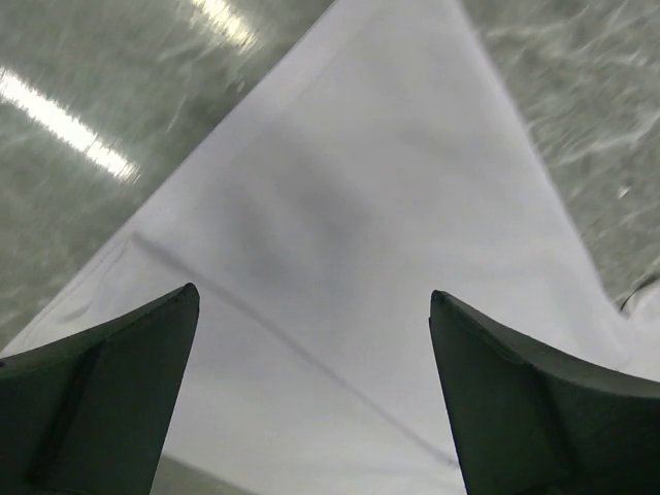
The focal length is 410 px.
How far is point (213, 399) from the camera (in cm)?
27.7
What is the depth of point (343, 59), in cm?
21.4
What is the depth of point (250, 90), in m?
0.207
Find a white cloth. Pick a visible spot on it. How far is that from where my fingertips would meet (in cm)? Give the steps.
Where the fingertips would meet: at (312, 298), depth ≈ 14.9 cm
White cloth: at (374, 179), depth ≈ 24.6 cm
Forward = object depth − fingertip depth = 24.6 − 14.9 = 9.7 cm
Right of the fingertips ≈ 3.4 cm
Down from the fingertips ≈ -6.0 cm
Total distance = √(forward² + right² + down²) = √(9.7² + 3.4² + (-6.0)²) = 11.9 cm
